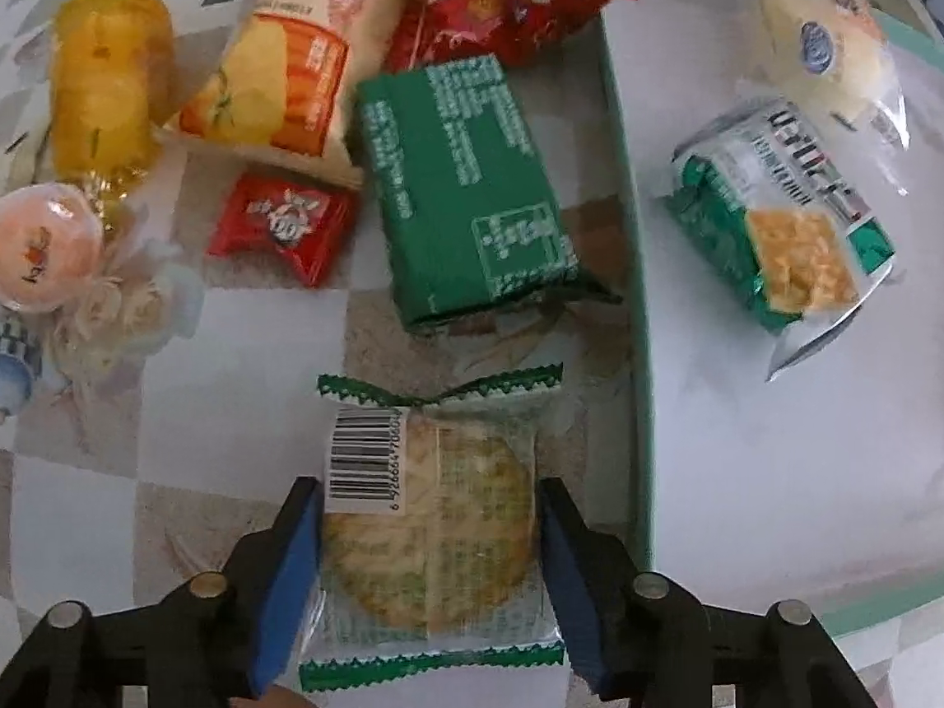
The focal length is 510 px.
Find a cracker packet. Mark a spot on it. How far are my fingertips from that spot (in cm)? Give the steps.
Where the fingertips would meet: pixel (427, 496), depth ≈ 12.9 cm
Cracker packet: pixel (430, 575), depth ≈ 10.1 cm
Forward = object depth - fingertip depth = 10.1 - 12.9 = -2.8 cm
Right of the fingertips ≈ 0.0 cm
Down from the fingertips ≈ 1.0 cm
Total distance = √(forward² + right² + down²) = √((-2.8)² + 0.0² + 1.0²) = 3.0 cm
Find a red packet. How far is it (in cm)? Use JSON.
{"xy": [302, 222], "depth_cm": 13.1}
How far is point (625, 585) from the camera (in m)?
0.076
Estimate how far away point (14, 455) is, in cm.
14.2
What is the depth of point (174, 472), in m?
0.135
